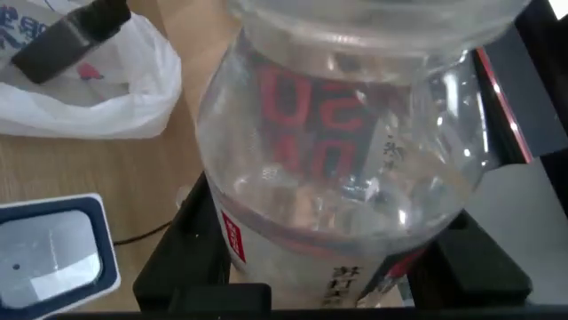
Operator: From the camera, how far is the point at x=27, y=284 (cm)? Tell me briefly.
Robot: Depth: 21.4 centimetres.
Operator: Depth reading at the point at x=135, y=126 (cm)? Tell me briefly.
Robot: Looks like 35.9 centimetres.
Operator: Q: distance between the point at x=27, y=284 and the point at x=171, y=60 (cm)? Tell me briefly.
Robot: 30.0 centimetres or so.
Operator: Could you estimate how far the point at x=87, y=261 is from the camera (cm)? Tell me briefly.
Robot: The point at x=87, y=261 sits about 25.4 centimetres away.
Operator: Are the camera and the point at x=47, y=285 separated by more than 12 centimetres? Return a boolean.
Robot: true
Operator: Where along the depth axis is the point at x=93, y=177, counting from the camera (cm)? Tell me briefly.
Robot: Somewhere near 35.1 centimetres.
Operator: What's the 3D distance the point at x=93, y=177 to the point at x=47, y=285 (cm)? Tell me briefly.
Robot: Approximately 15.5 centimetres.
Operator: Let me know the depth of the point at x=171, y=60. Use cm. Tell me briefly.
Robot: 40.2 centimetres.
